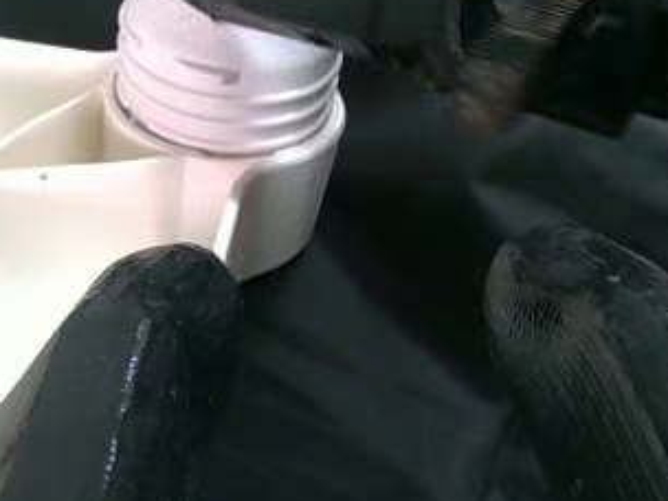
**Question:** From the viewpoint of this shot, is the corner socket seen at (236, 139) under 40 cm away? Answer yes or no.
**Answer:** Yes

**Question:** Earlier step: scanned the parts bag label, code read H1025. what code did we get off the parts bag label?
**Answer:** The parts bag label read H1025.

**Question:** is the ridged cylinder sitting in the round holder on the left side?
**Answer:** Yes, it's sitting in the round holder.

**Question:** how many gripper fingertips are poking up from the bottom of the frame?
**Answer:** Two fingertips are visible.

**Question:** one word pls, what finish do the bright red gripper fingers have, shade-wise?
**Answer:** Black

